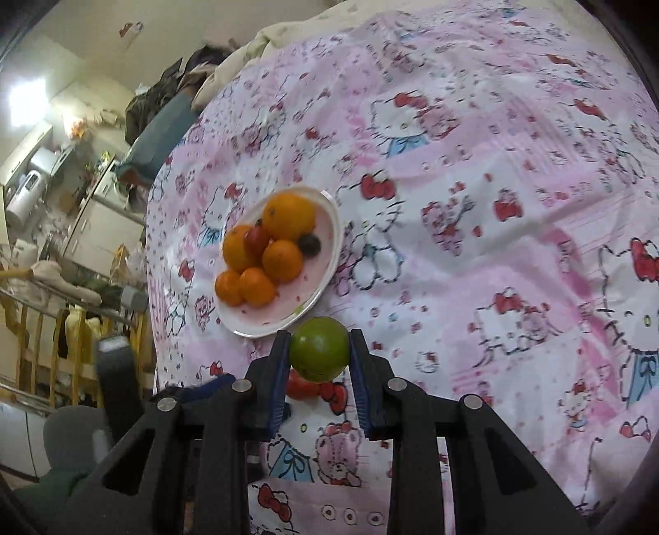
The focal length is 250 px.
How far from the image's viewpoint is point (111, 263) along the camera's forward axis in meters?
1.816

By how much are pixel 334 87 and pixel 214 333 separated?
430 mm

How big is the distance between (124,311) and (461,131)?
2.401 meters

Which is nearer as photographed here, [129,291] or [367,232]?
[367,232]

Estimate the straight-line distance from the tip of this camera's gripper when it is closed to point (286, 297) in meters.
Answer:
0.163

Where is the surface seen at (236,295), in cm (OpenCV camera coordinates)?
(-10.0, 2.6, 29.5)

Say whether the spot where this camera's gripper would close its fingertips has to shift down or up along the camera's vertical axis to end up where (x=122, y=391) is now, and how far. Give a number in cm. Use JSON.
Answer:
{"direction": "down", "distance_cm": 2.3}

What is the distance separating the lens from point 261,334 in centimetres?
24.9

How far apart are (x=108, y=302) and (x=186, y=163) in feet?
6.816

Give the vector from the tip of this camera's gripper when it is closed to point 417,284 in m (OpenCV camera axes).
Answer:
(0.084, -0.027, 0.080)

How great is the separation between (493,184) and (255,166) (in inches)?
14.70

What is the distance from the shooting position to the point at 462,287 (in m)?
0.188

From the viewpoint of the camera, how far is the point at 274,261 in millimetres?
271

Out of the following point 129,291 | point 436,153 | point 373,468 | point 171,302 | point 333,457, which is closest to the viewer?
point 373,468

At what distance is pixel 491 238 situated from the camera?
7.07 inches

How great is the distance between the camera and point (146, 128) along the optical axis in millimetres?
500

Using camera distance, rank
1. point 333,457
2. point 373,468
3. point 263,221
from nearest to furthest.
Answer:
point 373,468 → point 333,457 → point 263,221

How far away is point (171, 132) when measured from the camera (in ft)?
1.795

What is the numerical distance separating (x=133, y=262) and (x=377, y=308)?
210.8 cm

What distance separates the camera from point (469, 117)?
0.202 m

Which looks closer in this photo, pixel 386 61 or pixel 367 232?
pixel 367 232

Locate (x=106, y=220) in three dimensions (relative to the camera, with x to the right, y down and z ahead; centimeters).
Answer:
(-213.1, -53.9, 184.4)

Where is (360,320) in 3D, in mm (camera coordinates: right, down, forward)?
(36, 41, 220)

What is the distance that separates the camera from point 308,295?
269 mm

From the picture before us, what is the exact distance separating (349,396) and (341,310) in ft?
0.257

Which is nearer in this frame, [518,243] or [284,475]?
[518,243]

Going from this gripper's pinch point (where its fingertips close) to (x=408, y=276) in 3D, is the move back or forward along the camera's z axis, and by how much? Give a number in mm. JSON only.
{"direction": "forward", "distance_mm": 84}
